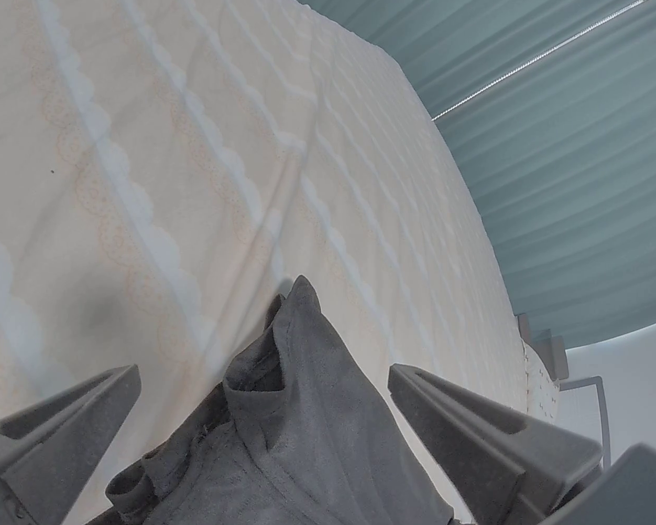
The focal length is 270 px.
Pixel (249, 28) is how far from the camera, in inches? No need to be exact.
About 10 in from the camera.
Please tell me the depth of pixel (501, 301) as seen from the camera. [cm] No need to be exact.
Looks like 100 cm.
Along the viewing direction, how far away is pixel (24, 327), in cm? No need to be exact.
About 7 cm.
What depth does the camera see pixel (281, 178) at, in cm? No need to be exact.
The depth is 21 cm.
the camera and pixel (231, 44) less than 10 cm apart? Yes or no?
no
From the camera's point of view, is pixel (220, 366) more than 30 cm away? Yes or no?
no
